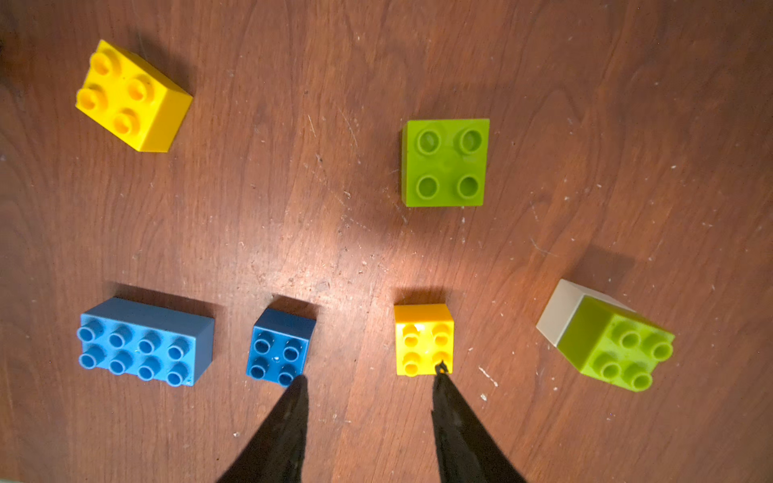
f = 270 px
Question: Cutting a strip off one side of this photo to lose the small square blue four-stud brick at pixel [283, 331] but keep the yellow brick at pixel [130, 98], which side should I cut, left or right?
(1) right (2) left
Answer: (1)

Question: For someone facing the lens head-on, which arm, left or right, could reach the yellow brick at pixel [130, 98] without crossing their body?
(1) right (2) left
Answer: (1)

Question: If a tape measure were stretched from the small square blue four-stud brick at pixel [283, 331] to the lime green lego brick at pixel [444, 146], which way would it unroll in the image, right or left?
(1) right (2) left
Answer: (1)

